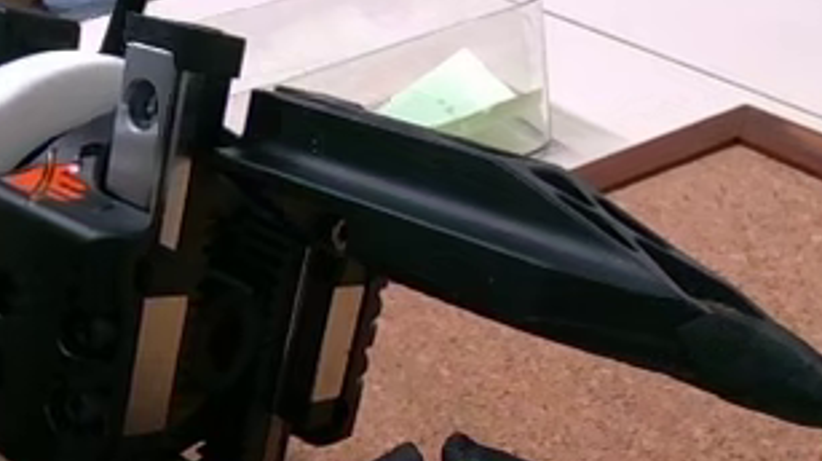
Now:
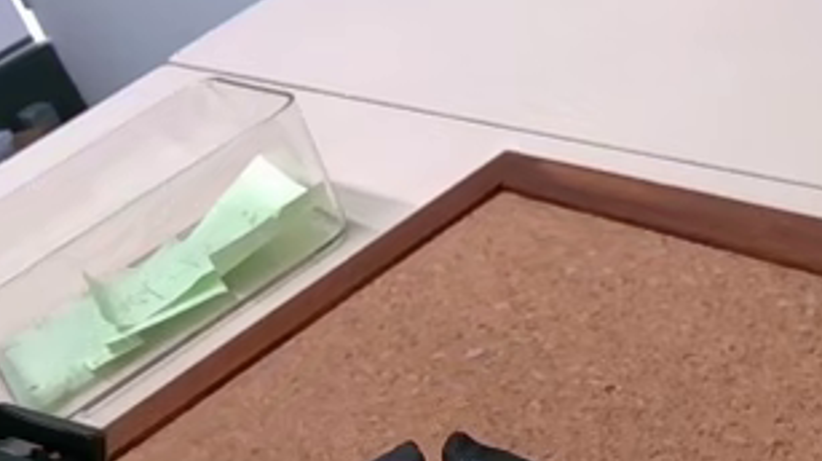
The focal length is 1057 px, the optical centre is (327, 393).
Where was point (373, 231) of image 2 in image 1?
[581, 154]
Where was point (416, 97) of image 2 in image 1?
[635, 32]
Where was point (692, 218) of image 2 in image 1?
out of view
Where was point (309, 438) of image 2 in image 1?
[515, 339]
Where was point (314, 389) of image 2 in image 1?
hidden
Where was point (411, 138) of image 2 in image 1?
[628, 70]
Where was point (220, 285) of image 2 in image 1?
hidden
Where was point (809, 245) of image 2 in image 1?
out of view
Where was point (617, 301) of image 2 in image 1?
out of view
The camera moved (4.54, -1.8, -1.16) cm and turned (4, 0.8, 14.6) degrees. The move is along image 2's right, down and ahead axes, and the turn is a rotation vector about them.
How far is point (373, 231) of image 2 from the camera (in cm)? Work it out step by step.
Same point in image 1: (581, 154)
Lens distortion: small
Corrected for the turn = (581, 154) rotated by (-4, -0.8, -14.6) degrees = (504, 177)
Parallax in x = 504 − 373 = 131 px
Pixels from centre = 504 − 327 = 177 px
Depth = (focal length × move right − pixels from centre × move ahead) ÷ parallax = (1057 × 4.54 − 177 × (-1.16)) ÷ 131 = (4798.78 − (-205.32)) ÷ 131 = 5004.1 ÷ 131 = 38.2 cm
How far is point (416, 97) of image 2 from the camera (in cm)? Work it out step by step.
Same point in image 1: (635, 32)
Lens distortion: small
Corrected for the turn = (635, 32) rotated by (-4, -0.8, -14.6) degrees = (523, 51)
Parallax in x = 523 − 416 = 107 px
Pixels from centre = 523 − 327 = 196 px
Depth = (focal length × move right − pixels from centre × move ahead) ÷ parallax = (1057 × 4.54 − 196 × (-1.16)) ÷ 107 = (4798.78 − (-227.36)) ÷ 107 = 5026.14 ÷ 107 = 47.0 cm
